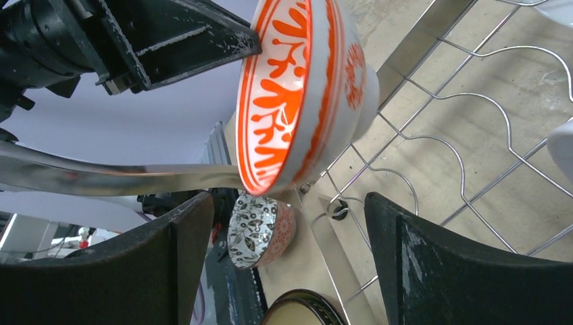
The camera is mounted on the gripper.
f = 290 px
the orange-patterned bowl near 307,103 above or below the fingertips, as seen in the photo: Above.
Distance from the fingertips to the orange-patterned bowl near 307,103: 59 millimetres.
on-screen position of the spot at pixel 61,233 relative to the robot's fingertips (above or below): Below.
